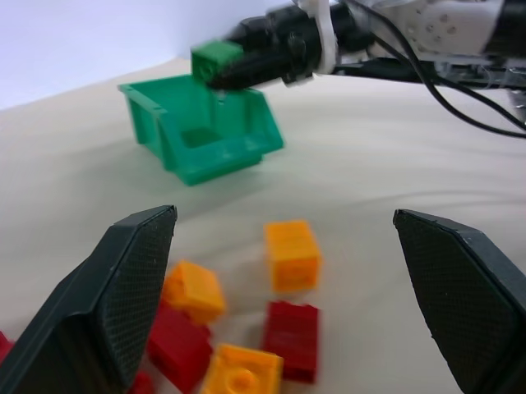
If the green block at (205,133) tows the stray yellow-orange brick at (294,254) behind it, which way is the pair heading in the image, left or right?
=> Left
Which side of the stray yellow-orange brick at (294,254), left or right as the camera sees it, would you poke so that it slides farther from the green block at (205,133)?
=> Left
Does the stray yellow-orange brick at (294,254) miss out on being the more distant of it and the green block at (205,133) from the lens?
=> Yes
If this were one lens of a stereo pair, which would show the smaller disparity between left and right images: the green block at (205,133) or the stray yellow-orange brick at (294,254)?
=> The green block
